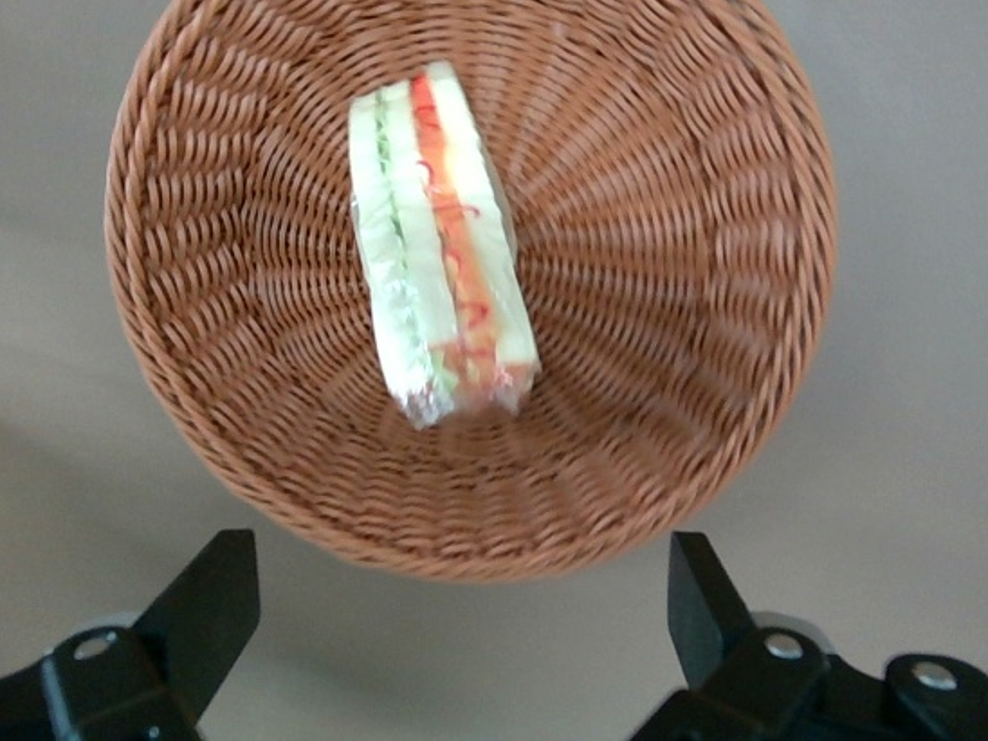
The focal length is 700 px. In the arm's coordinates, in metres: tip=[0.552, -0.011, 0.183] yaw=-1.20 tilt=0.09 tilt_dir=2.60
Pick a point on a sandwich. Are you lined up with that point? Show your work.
Sandwich: at (440, 255)
Going straight down, the gripper lands at: (521, 339)
Gap right in the picture ≈ -0.019 m
Gap up in the picture ≈ 0.057 m
Picture right, in the arm's axes = (cos(yaw), sin(yaw)) = (cos(-1.20), sin(-1.20)) = (0.362, -0.932)
Picture up, in the arm's axes = (-sin(yaw), cos(yaw)) = (0.932, 0.362)
Move = gap right × picture right + gap up × picture up = -0.019 × (0.362, -0.932) + 0.057 × (0.932, 0.362) = (0.046, 0.038) m
New position = tip + move = (0.552, -0.011) + (0.046, 0.038) = (0.598, 0.027) m
Distance to move = √(0.046² + 0.038²) = 0.060 m
Lined up (within 0.02 m)? 0.060 ≥ 0.02, so no
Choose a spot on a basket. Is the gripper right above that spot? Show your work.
Basket: at (696, 237)
Going straight down, the gripper lands at: (521, 339)
Gap right in the picture ≈ 0.081 m
Gap up in the picture ≈ 0.052 m
Picture right, in the arm's axes = (cos(yaw), sin(yaw)) = (cos(-1.20), sin(-1.20)) = (0.362, -0.932)
Picture up, in the arm's axes = (-sin(yaw), cos(yaw)) = (0.932, 0.362)
Move = gap right × picture right + gap up × picture up = 0.081 × (0.362, -0.932) + 0.052 × (0.932, 0.362) = (0.078, -0.057) m
New position = tip + move = (0.552, -0.011) + (0.078, -0.057) = (0.630, -0.068) m
Distance to move = √(0.078² + (-0.057)²) = 0.097 m
Lined up (within 0.02 m)? 0.097 ≥ 0.02, so no
